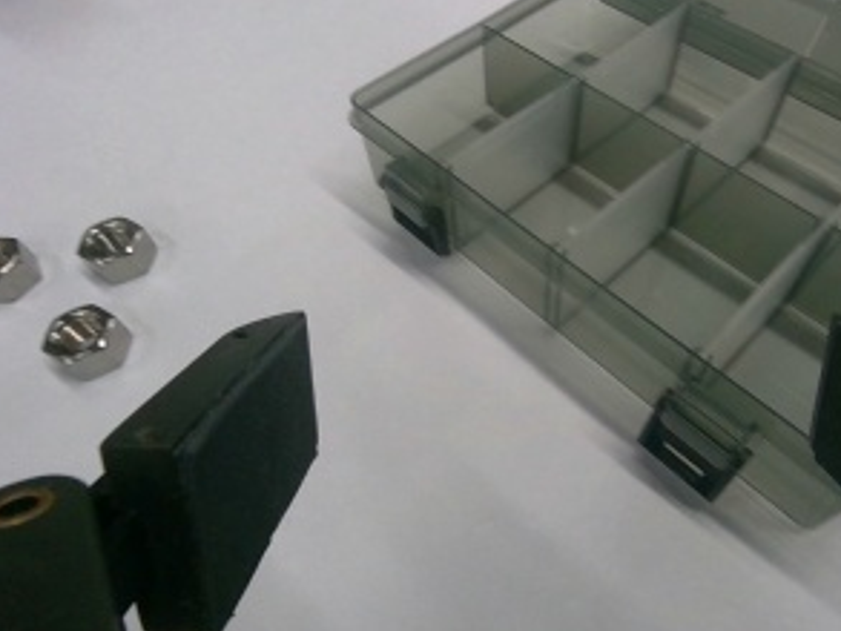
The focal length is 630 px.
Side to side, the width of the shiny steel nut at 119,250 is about 0.022m.
